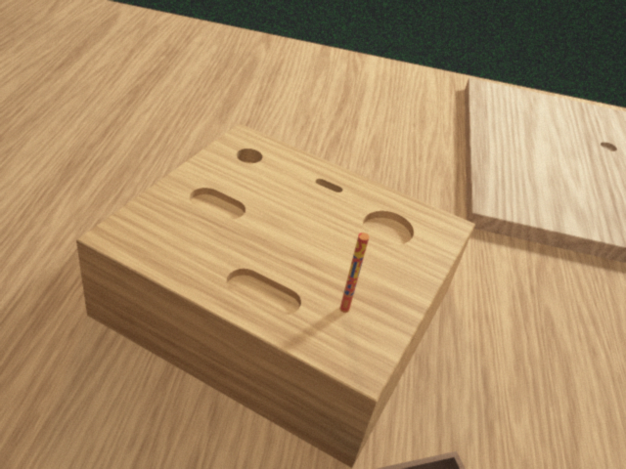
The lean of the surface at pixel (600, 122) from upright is 90°.
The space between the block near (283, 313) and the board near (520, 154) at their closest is 0.060m.
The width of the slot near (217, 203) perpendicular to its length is 0.016m.
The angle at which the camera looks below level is 41°.
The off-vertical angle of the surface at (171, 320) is 0°.
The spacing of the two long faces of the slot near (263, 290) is 0.015m.
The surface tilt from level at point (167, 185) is 0°.
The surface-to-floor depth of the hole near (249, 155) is 0.009m.
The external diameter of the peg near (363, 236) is 0.004m.
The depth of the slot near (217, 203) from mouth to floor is 0.004m.
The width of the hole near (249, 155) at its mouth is 0.014m.
